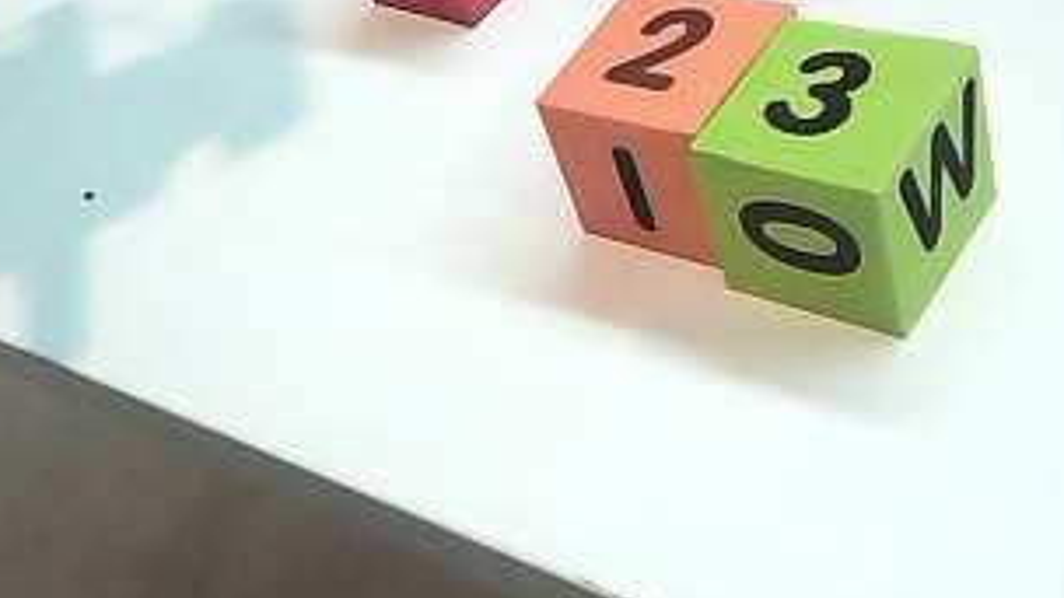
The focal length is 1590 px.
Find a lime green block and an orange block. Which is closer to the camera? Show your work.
Lime green block: at (841, 159), depth ≈ 36.3 cm
Orange block: at (670, 54), depth ≈ 41.0 cm
Depths: 36.3 < 41.0
Closer to the camera: lime green block
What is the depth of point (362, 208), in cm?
49.3
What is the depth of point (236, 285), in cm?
48.9
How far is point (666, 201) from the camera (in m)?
0.41
